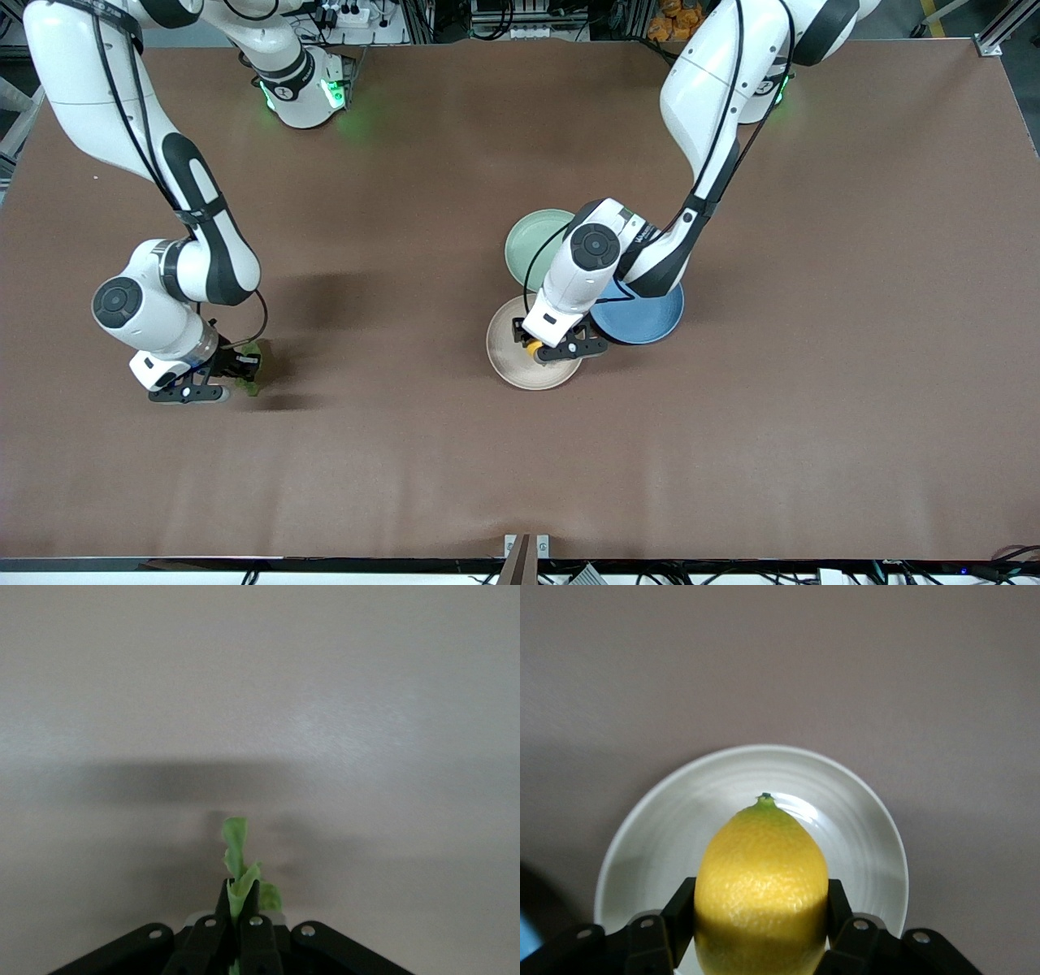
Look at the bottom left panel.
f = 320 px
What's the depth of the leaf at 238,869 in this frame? 6.7 in
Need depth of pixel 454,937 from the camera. 8.1 in
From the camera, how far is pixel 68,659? 7.9 in
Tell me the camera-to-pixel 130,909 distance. 8.2 in
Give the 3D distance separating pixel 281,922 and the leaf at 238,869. 1.4 in
